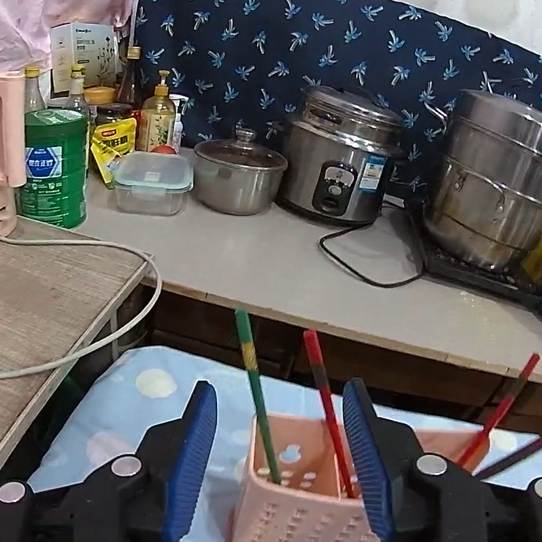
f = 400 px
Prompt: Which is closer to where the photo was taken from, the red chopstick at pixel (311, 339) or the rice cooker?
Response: That would be the red chopstick.

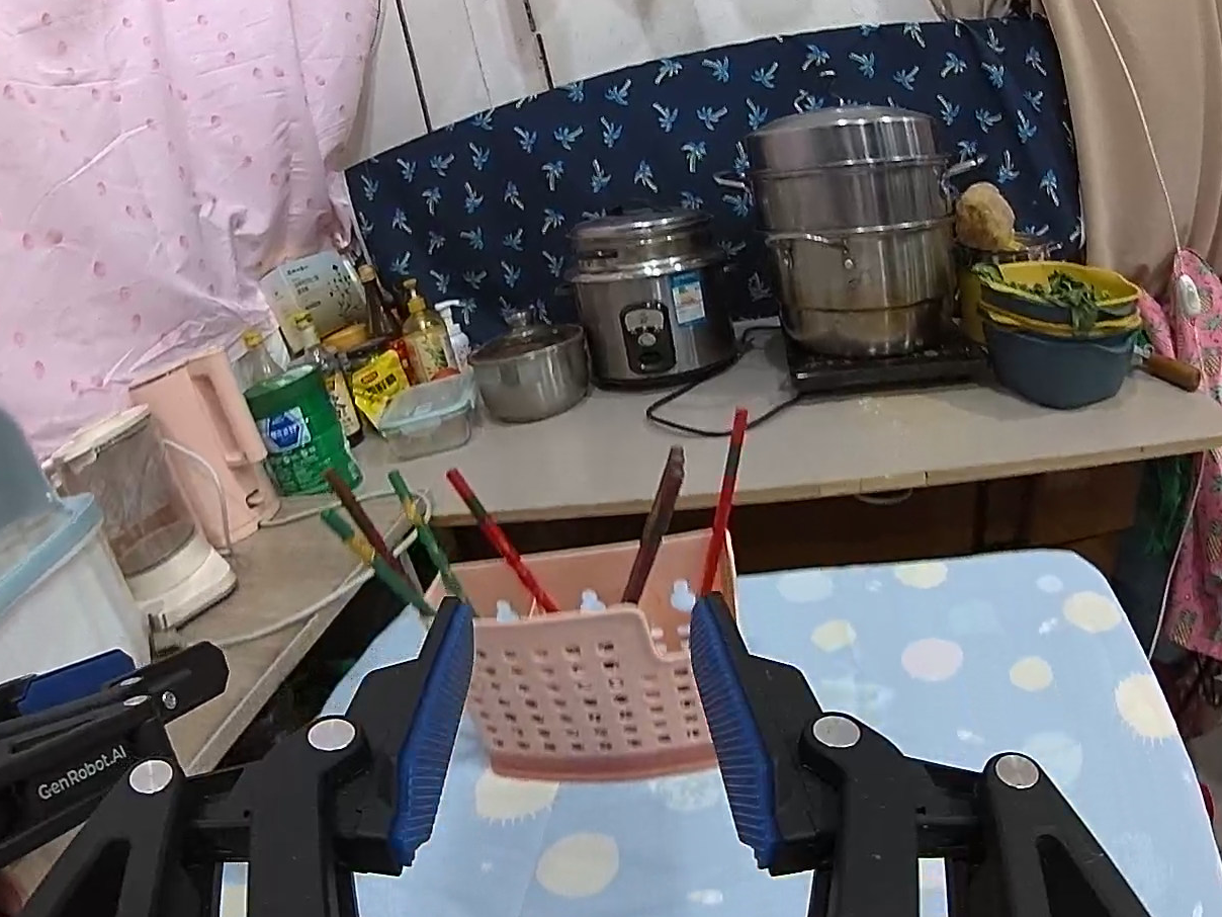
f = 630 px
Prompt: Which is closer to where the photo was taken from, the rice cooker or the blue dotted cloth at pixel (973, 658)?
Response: That would be the blue dotted cloth.

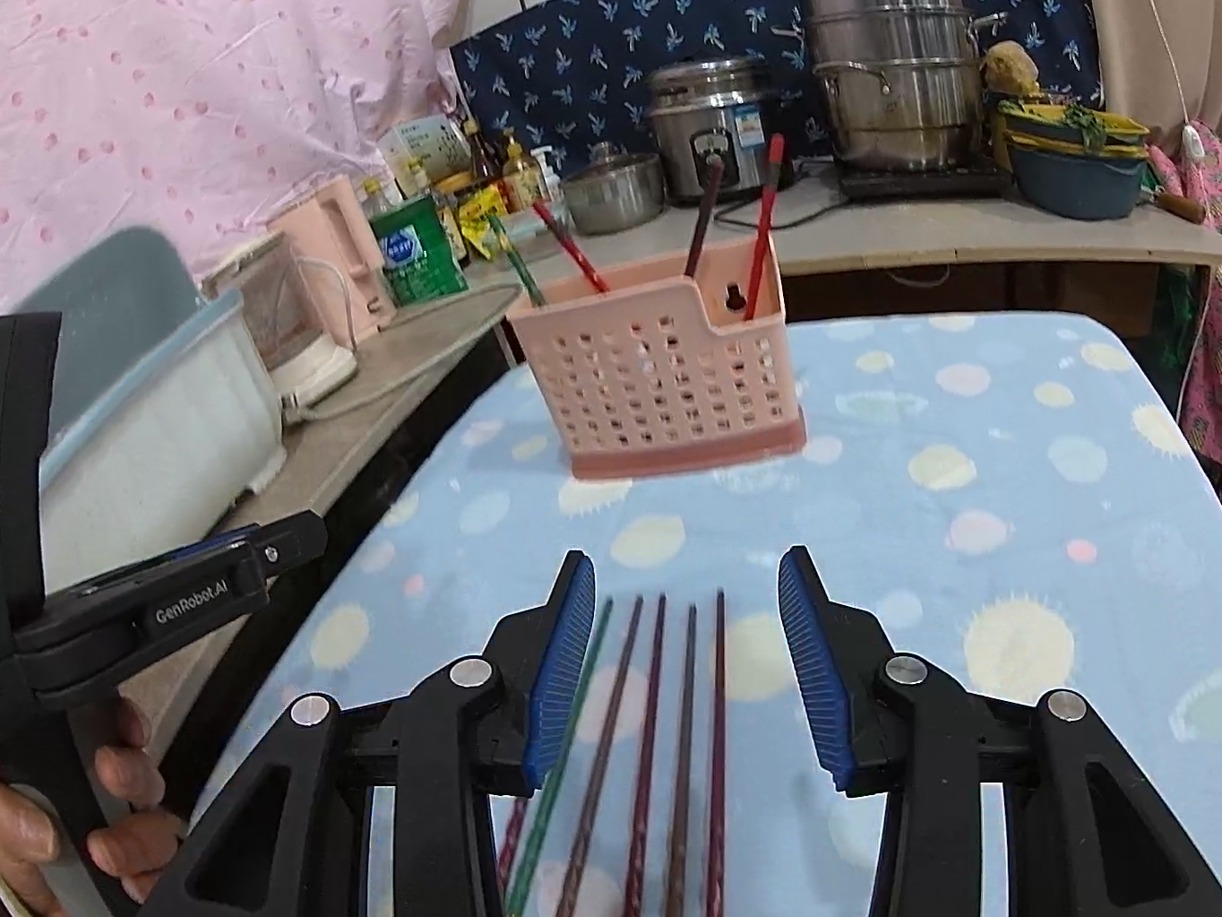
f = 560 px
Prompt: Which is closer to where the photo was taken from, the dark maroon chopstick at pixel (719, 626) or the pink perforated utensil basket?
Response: That would be the dark maroon chopstick.

